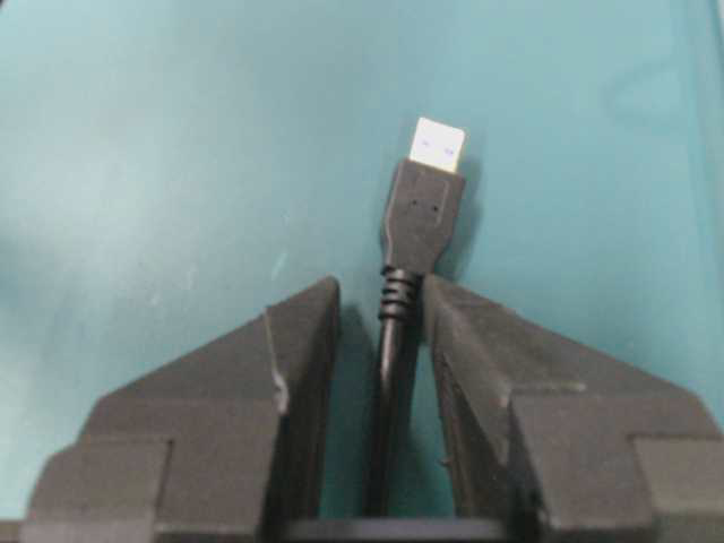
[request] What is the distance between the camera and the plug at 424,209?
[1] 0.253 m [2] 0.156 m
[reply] 2
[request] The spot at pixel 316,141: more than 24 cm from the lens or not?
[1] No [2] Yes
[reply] 1
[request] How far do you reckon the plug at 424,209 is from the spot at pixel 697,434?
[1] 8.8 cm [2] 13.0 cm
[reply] 1
